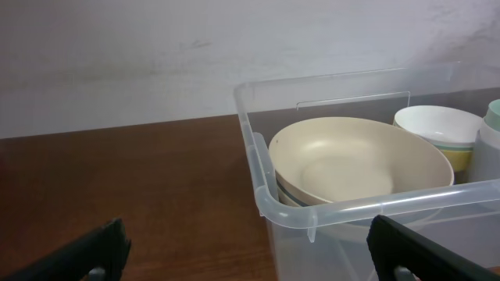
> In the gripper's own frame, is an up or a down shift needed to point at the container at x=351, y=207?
Move down.
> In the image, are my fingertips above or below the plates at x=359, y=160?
In the image, the fingertips are below the plates at x=359, y=160.
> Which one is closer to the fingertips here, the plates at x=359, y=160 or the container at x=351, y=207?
The container is the closer one.
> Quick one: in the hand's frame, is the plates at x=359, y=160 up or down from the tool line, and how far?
You'd move 11.7 cm down.
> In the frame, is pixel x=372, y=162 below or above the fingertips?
Pixel x=372, y=162 appears above the fingertips in the frame.
